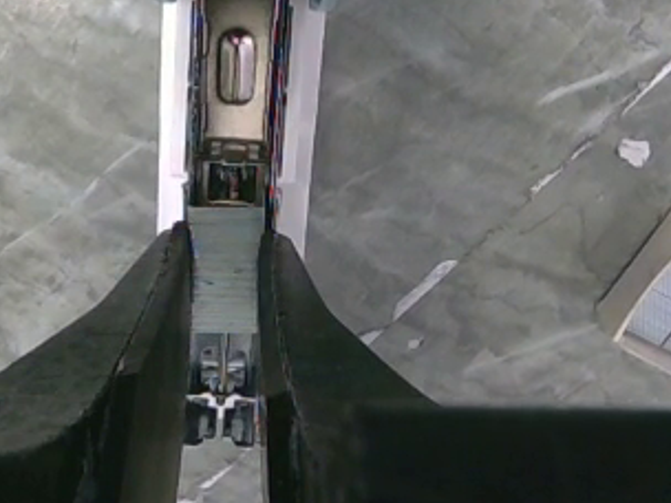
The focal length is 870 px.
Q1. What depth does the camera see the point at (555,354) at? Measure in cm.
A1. Around 20 centimeters.

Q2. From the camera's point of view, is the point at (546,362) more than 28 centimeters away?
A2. No.

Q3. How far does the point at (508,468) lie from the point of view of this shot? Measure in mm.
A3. Around 34 millimeters.

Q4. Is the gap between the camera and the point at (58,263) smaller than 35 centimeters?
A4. Yes.

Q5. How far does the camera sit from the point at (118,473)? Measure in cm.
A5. Around 7 centimeters.

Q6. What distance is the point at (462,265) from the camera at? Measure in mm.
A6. Around 190 millimeters.

